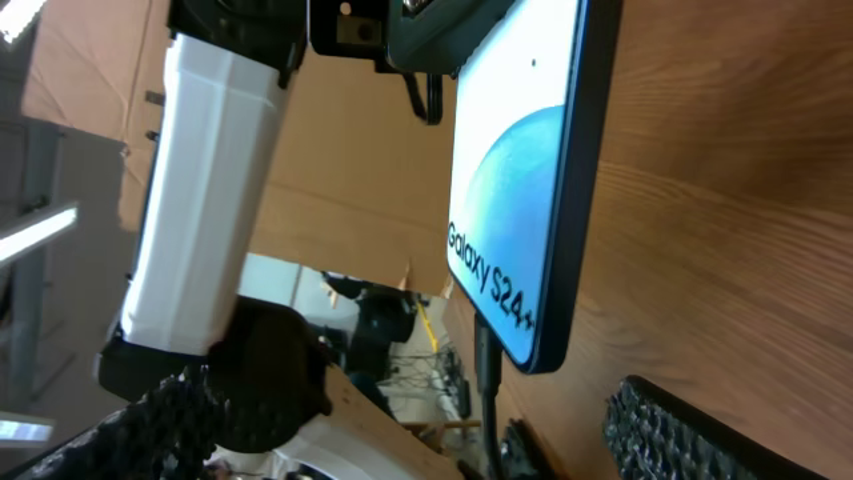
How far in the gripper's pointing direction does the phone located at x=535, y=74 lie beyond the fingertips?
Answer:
To be level with the phone located at x=535, y=74, the gripper must still advance 26 millimeters.
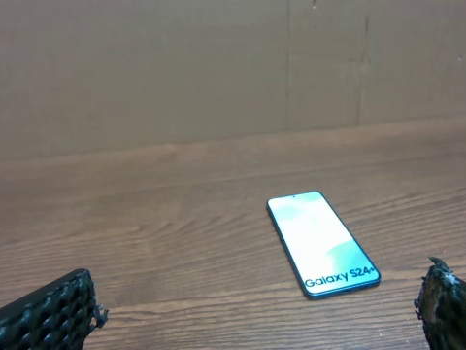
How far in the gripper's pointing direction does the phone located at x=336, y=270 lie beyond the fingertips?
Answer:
To be level with the phone located at x=336, y=270, the gripper must still advance 161 millimeters.
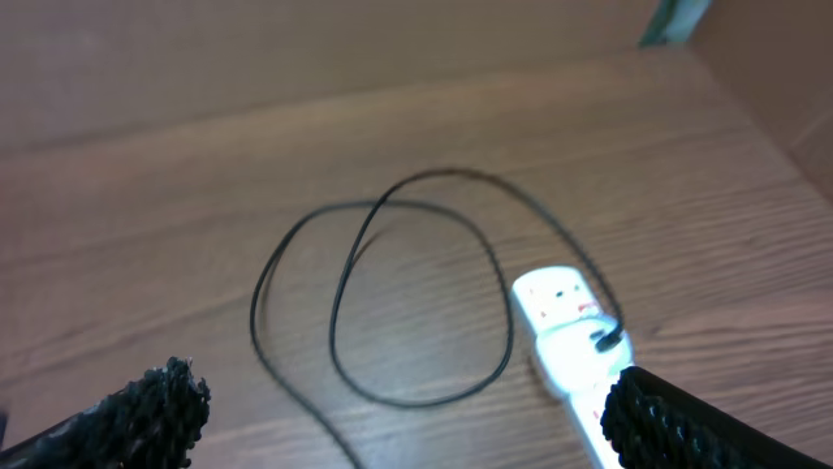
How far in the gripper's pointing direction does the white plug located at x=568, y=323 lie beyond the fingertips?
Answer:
To be level with the white plug located at x=568, y=323, the gripper must still advance 201 millimeters.
